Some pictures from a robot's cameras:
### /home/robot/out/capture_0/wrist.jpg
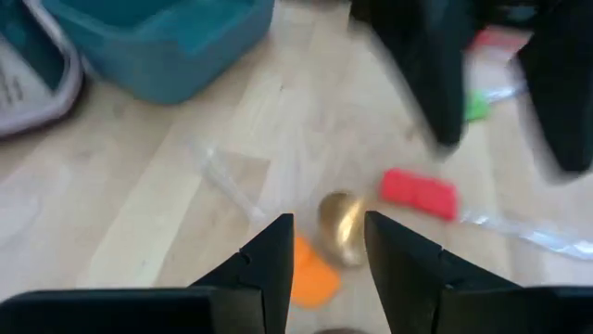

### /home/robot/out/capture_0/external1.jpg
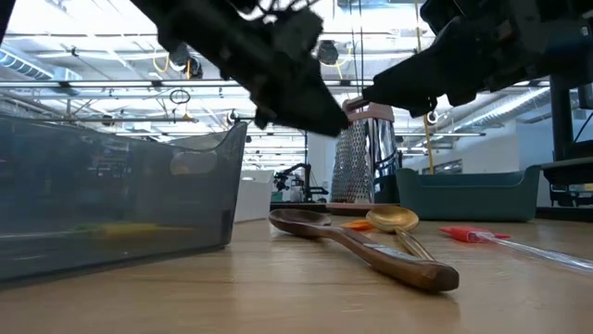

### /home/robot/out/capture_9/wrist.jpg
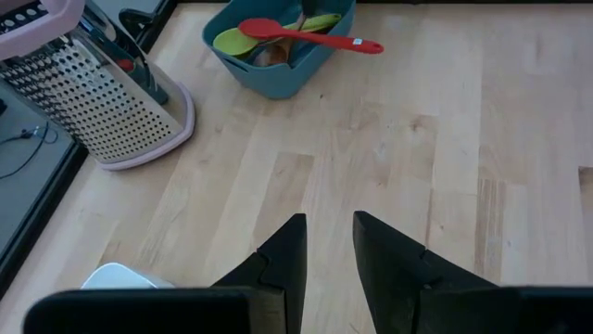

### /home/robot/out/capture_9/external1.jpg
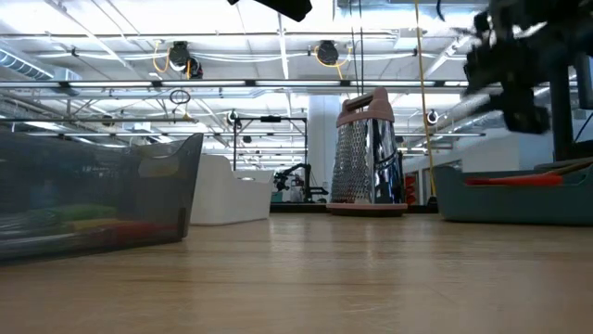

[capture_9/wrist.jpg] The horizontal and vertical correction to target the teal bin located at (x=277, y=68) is 38 millimetres to the left and 47 millimetres up.
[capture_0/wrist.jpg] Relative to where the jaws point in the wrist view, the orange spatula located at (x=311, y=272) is 79 millimetres down.
